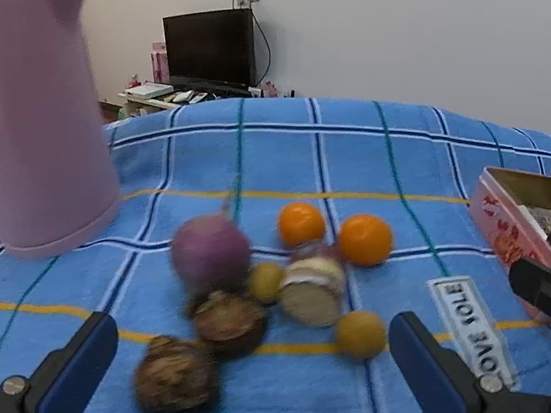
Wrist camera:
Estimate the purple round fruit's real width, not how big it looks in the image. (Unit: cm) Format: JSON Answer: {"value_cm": 4.7}
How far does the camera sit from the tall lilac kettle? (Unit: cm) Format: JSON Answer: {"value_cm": 19.0}
